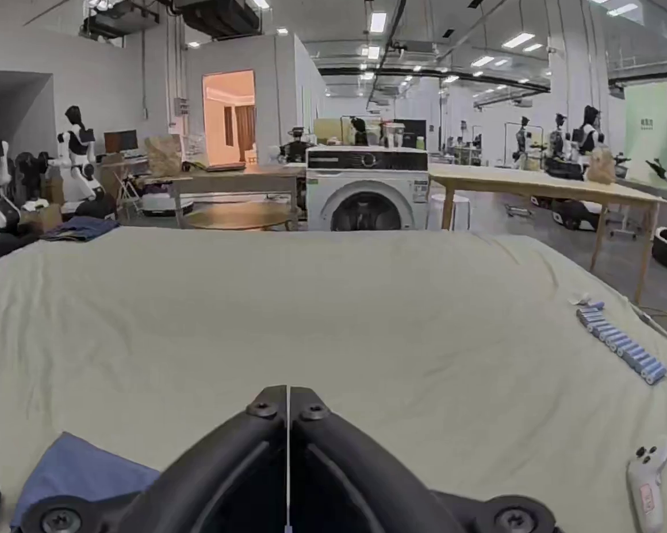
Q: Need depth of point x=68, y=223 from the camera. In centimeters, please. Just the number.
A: 105.5
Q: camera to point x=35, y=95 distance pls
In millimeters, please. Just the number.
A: 3106
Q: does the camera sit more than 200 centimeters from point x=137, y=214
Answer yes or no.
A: yes
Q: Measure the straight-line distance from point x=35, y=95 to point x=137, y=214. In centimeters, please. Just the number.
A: 281.0
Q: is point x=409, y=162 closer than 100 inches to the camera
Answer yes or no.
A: yes
